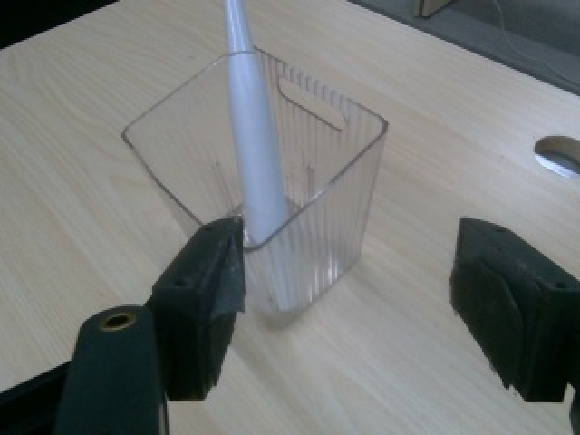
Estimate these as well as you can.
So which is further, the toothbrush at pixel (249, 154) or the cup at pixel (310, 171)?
the cup

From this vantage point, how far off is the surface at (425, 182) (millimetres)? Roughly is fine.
Around 311 millimetres.

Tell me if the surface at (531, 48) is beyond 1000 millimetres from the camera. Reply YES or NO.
YES.

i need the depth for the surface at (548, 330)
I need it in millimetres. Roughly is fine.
Roughly 66 millimetres from the viewpoint.

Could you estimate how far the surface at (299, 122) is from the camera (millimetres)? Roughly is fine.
It's about 237 millimetres away.

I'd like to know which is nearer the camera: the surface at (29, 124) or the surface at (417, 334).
The surface at (417, 334).

